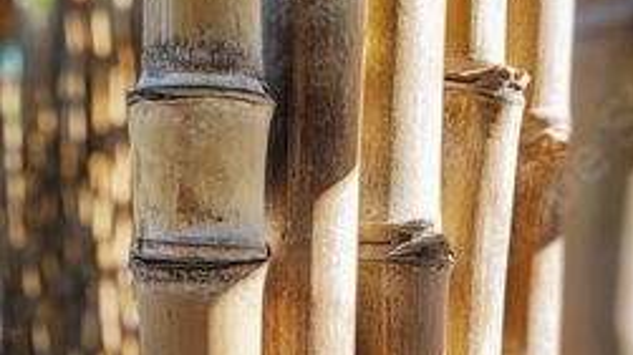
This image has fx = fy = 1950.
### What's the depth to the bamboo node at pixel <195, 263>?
Approximately 863mm.

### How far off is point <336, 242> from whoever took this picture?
Approximately 906mm.

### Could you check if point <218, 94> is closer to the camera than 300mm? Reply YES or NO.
NO.

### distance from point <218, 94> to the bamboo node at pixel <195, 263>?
Approximately 75mm.

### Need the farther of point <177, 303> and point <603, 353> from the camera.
Point <177, 303>.

